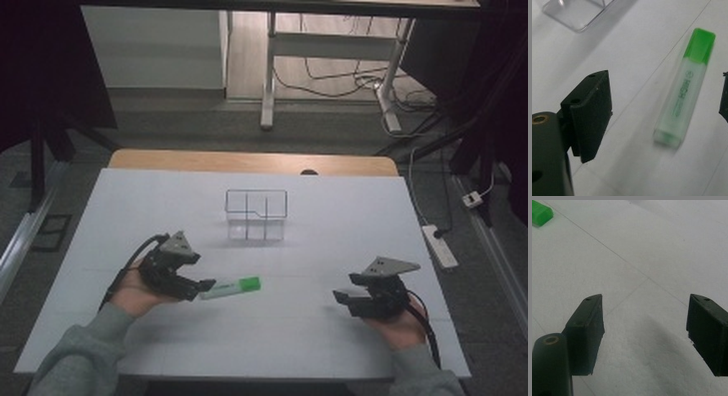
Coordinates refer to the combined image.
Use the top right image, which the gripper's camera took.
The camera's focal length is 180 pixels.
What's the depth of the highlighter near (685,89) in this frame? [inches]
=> The camera is 6.3 in from the highlighter near (685,89).
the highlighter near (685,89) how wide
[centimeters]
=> Something like 2.6 cm.
